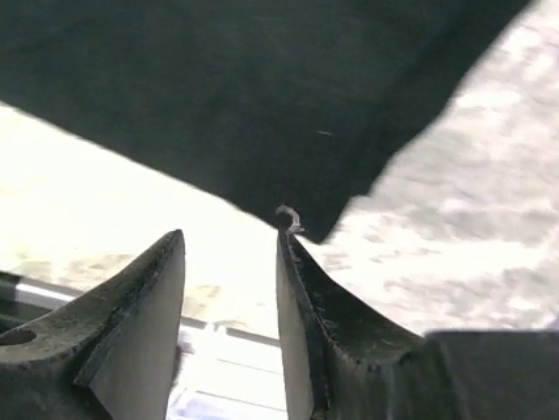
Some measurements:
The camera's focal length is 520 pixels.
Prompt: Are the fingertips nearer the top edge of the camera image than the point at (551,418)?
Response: yes

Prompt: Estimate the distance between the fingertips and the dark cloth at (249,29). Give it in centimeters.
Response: 6.5

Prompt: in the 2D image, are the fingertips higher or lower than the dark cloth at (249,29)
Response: lower

